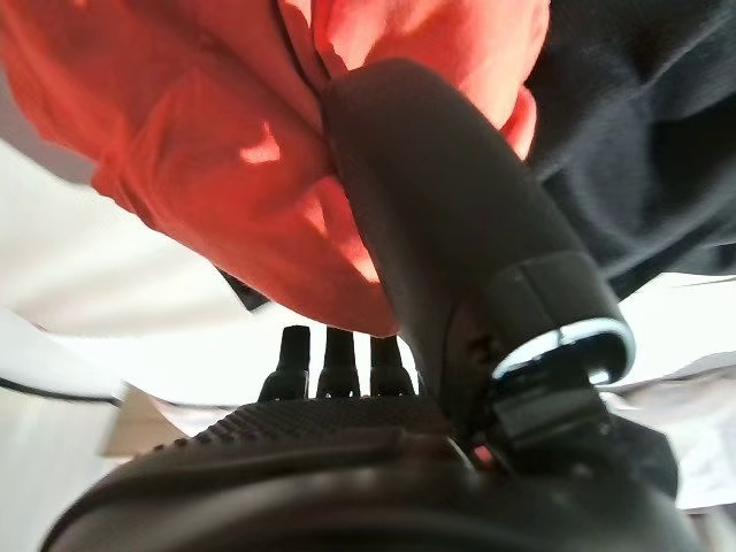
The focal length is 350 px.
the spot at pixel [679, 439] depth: 503mm
